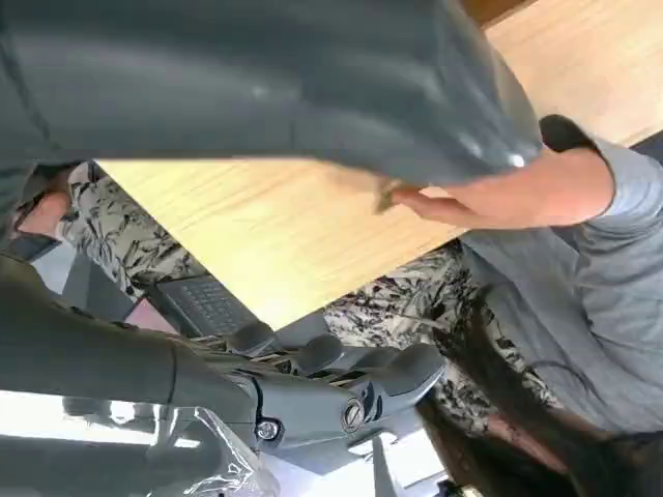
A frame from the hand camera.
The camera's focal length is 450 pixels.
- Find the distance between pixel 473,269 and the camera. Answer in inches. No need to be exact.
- about 26 inches
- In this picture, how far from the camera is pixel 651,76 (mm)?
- about 483 millimeters
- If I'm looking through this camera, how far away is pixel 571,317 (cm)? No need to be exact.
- about 56 centimeters
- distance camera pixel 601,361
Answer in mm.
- about 537 millimeters
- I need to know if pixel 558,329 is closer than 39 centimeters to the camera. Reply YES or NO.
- NO
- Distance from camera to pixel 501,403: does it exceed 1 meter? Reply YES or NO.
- NO
